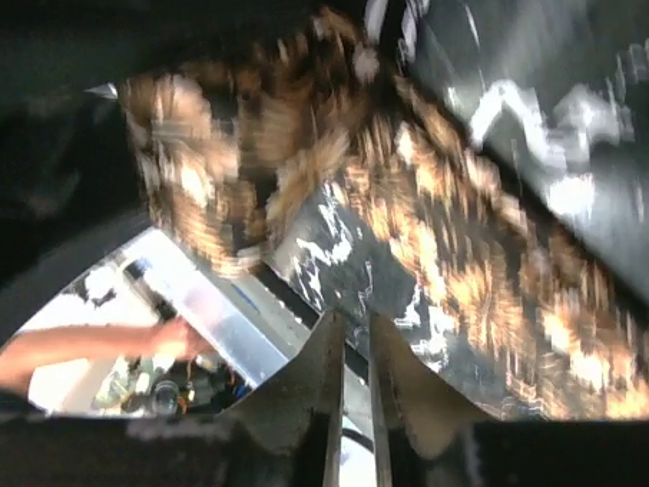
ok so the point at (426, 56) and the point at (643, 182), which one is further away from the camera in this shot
The point at (426, 56) is the more distant one.
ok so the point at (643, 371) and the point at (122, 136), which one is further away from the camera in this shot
The point at (122, 136) is the more distant one.
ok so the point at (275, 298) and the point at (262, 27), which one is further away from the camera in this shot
The point at (275, 298) is the more distant one.
